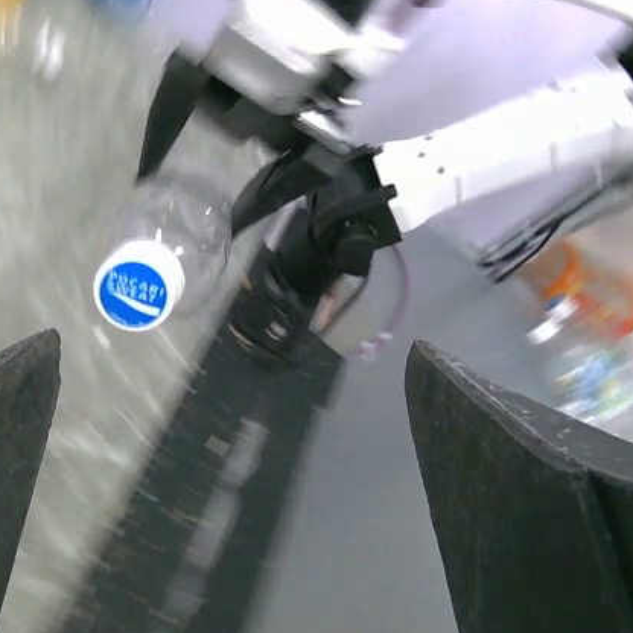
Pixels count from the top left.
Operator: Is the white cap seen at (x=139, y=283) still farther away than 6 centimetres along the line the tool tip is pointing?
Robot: No
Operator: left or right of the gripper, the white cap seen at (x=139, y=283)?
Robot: Left
